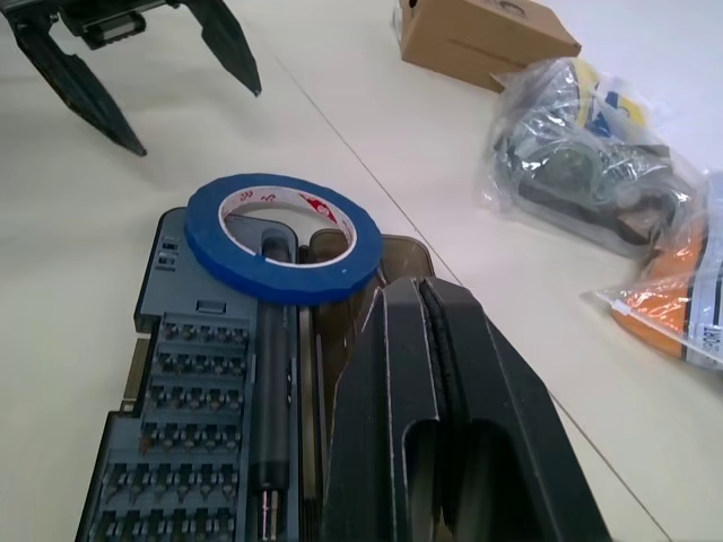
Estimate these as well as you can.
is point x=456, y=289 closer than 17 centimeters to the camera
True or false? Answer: True
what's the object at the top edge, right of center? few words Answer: a brown cardboard box
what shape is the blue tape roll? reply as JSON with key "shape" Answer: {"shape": "ring"}
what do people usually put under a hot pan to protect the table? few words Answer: a trivet or heat-proof mat
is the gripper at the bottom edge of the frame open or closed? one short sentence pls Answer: The gripper at the bottom is closed.
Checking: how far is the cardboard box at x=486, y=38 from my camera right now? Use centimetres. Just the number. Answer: 53.4
